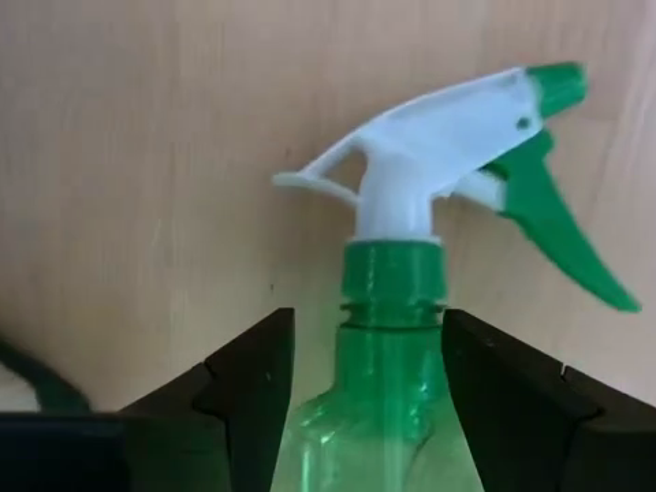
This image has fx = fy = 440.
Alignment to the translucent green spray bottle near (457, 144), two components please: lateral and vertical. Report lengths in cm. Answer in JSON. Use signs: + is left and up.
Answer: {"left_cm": -2.6, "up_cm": 4.1}
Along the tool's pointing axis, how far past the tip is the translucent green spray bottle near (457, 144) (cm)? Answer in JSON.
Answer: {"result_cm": 2.8}
